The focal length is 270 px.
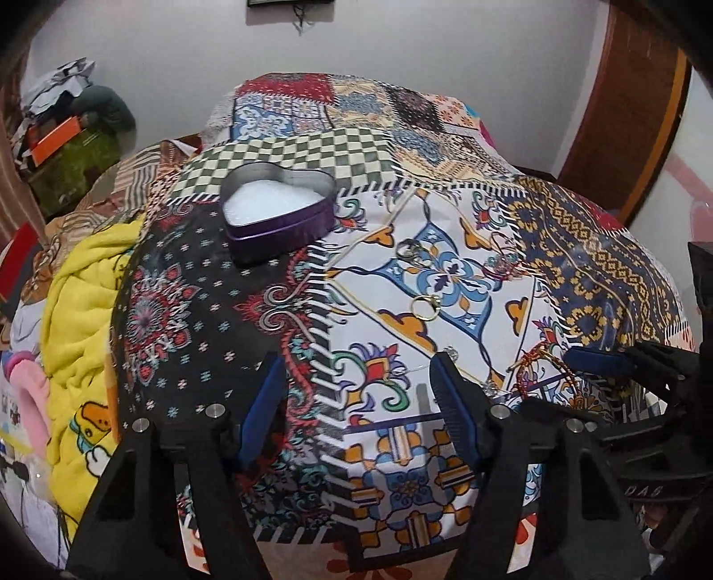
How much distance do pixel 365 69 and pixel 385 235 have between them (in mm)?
1366

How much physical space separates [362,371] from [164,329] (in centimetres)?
13.8

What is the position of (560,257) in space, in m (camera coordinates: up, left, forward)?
(0.032, -0.220, 0.237)

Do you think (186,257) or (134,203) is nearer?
(186,257)

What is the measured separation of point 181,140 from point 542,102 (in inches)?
83.37

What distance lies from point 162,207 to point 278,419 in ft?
0.769

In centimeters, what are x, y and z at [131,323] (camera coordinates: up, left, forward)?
(-2.8, 17.4, 15.6)

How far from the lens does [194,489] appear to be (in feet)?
0.137

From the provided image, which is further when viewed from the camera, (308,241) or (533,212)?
(533,212)

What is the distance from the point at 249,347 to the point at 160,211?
0.187 meters

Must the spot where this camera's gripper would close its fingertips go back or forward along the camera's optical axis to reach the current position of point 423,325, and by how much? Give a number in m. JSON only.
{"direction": "forward", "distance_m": 0.038}

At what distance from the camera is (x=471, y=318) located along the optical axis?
17.6 centimetres

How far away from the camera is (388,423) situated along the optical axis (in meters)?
0.121

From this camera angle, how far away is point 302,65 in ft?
3.287

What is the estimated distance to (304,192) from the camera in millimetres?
222

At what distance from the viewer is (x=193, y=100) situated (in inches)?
38.10

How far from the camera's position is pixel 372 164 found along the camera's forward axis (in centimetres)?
25.4

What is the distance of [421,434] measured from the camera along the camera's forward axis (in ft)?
0.387

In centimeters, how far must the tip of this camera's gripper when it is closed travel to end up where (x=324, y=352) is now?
2.2

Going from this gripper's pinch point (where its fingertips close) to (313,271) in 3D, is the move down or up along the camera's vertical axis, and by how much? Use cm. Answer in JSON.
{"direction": "up", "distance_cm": 4.6}

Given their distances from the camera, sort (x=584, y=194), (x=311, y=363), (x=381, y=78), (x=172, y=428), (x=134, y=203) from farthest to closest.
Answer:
(x=584, y=194)
(x=381, y=78)
(x=134, y=203)
(x=311, y=363)
(x=172, y=428)

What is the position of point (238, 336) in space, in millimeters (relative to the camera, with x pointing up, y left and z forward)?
(-28, 69, 146)

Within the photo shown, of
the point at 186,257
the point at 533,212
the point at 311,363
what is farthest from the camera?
the point at 533,212

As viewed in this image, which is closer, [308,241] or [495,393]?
[495,393]

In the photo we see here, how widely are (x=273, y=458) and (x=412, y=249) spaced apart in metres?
0.178

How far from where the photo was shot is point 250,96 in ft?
1.492

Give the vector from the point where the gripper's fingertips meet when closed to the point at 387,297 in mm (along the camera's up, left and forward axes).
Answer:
(28, -20, 48)
